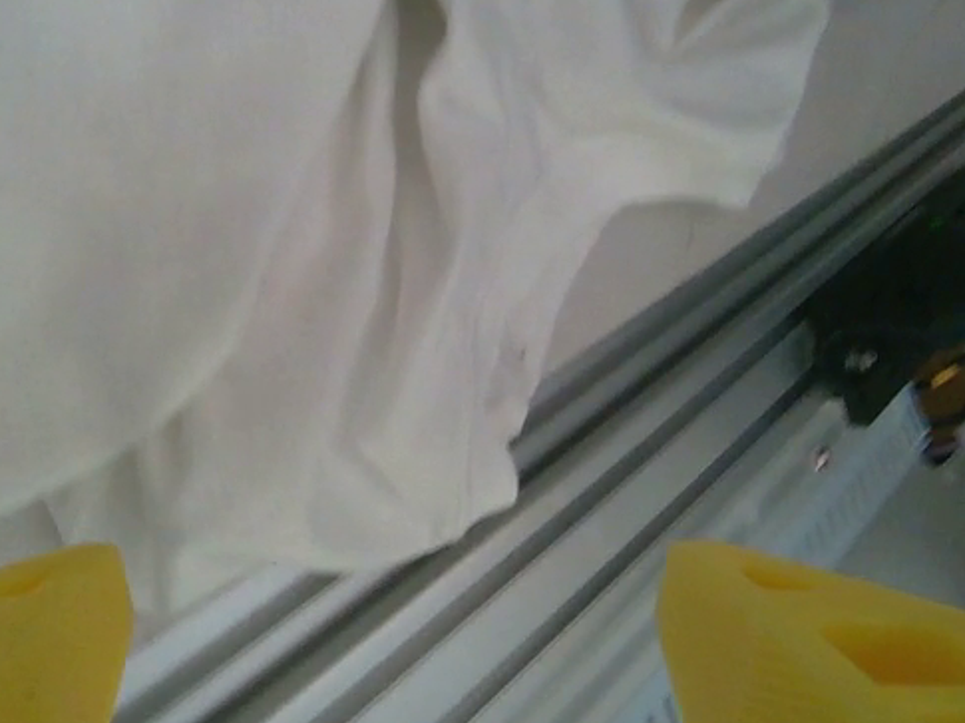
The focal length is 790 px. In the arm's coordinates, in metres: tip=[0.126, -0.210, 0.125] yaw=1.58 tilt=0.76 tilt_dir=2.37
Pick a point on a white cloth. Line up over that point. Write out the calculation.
White cloth: pixel (329, 279)
Spot straight below the gripper: (144, 467)
Error right in the image ~ 0.039 m
Error up in the image ~ 0.044 m
Image right, in the arm's axes = (cos(yaw), sin(yaw)) = (cos(1.58), sin(1.58)) = (-0.009, 1.000)
Image up, in the arm's axes = (-sin(yaw), cos(yaw)) = (-1.000, -0.009)
Move = error right * image right + error up * image up = 0.039 * (-0.009, 1.000) + 0.044 * (-1.000, -0.009) = (-0.044, 0.039) m
Target = tip + move = (0.126, -0.210) + (-0.044, 0.039) = (0.082, -0.171) m
Length of the move = sqrt((-0.044)**2 + 0.039**2) = 0.059 m
Already lined up (within 0.02 m)? 0.059 >= 0.02, so no
